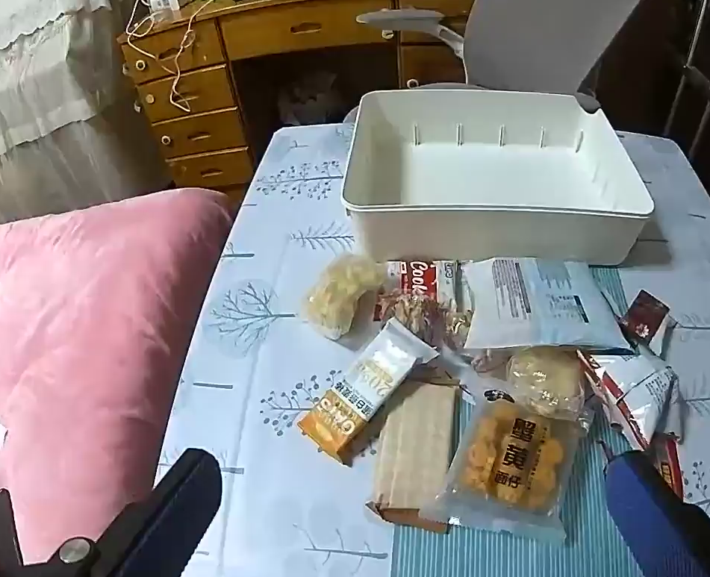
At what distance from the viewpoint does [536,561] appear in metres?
0.297

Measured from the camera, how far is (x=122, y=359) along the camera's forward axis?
62.3 cm

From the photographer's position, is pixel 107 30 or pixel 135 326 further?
pixel 107 30

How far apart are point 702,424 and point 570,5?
82.0cm

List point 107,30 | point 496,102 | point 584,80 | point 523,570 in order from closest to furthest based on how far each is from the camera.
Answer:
1. point 523,570
2. point 496,102
3. point 584,80
4. point 107,30

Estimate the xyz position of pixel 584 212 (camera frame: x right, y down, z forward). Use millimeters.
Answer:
(227, -80, 417)

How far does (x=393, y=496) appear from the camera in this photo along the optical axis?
33.1cm

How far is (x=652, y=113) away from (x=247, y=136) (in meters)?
1.181

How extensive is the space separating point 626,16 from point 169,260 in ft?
3.009

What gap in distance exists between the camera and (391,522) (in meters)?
0.325

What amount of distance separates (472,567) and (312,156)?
559 mm

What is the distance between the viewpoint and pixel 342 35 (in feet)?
3.720

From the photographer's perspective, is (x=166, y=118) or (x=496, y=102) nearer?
(x=496, y=102)

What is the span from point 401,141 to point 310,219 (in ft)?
0.595

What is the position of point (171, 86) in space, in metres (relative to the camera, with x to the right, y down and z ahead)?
(-0.578, -0.626, 1.250)

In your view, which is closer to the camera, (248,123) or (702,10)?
(702,10)

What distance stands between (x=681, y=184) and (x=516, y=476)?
53.7 cm

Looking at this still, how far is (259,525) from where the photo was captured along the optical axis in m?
0.343

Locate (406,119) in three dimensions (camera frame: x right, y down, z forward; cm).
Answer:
(6.6, -23.4, 60.6)

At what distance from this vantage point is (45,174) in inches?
52.72

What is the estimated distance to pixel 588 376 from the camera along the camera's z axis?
1.124ft

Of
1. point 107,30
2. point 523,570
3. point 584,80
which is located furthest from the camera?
point 107,30

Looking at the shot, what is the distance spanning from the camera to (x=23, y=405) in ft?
1.951
